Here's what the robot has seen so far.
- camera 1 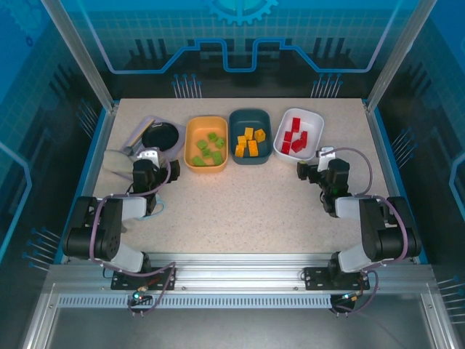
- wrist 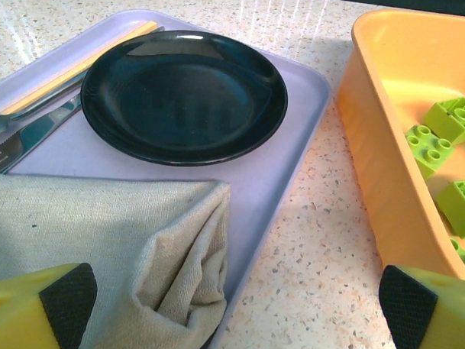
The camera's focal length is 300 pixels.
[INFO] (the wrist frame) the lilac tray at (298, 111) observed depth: 24.6 cm.
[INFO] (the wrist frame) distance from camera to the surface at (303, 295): 16.3 cm.
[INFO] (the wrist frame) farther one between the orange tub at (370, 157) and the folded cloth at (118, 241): The orange tub.
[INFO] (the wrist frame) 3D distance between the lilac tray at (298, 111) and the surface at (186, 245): 15.9 cm.
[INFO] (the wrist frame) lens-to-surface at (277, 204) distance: 19.0 cm.
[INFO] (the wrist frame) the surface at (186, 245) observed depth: 13.4 cm.
